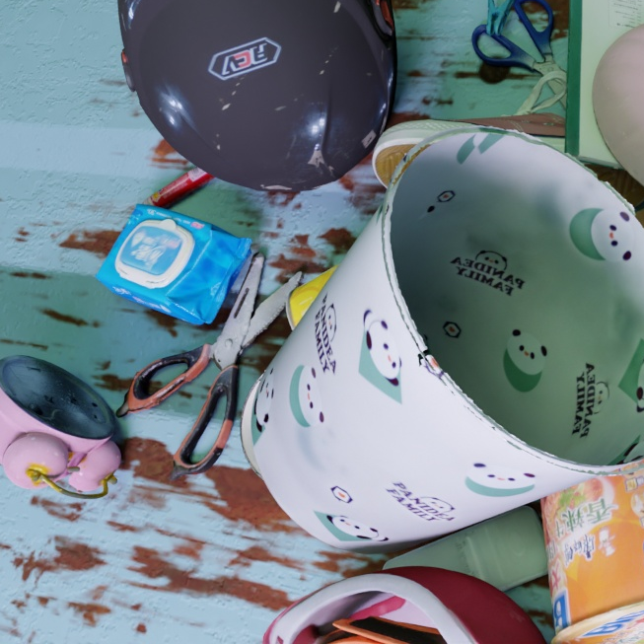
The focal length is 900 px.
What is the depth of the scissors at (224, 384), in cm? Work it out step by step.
Edge pixels: (297, 272), (197, 474)
Actual size across the view ~ 20.9 cm
Size in the image = sqrt((297 - 197)**2 + (474 - 272)**2) = 225 px
Distance = focal length * actual size / size in the image = 900 * 20.9 / 225 = 83.6 cm
